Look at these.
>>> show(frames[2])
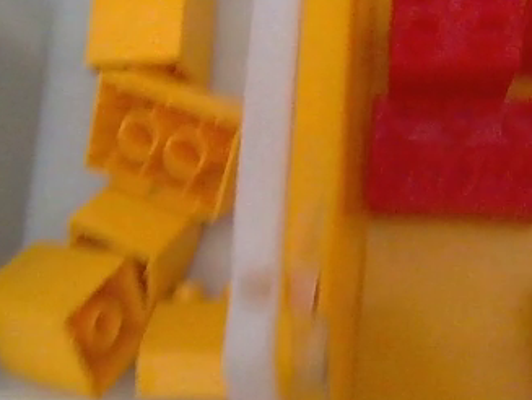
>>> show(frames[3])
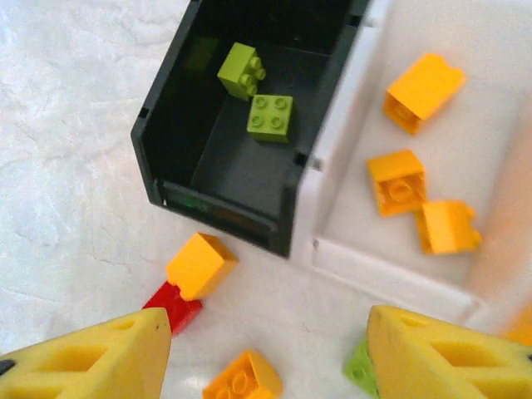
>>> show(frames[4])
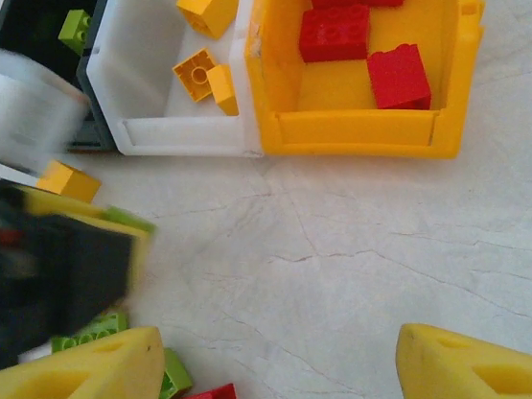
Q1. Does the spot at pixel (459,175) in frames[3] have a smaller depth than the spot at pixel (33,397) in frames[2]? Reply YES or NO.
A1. NO

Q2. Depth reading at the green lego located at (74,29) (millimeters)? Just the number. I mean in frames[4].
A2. 354

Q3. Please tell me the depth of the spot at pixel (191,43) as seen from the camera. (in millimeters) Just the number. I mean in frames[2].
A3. 206

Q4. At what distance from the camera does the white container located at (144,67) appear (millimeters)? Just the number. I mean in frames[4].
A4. 301

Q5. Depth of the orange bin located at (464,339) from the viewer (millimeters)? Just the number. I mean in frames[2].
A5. 188

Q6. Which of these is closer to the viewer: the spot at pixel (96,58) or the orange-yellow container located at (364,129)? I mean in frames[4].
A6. orange-yellow container located at (364,129)

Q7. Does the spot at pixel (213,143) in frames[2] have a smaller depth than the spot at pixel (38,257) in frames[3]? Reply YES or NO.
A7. YES

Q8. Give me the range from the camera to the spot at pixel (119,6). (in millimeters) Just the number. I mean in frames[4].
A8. 274

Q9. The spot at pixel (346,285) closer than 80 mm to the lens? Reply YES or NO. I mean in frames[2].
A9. NO

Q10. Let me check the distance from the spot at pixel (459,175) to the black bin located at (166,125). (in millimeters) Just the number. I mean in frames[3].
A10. 210

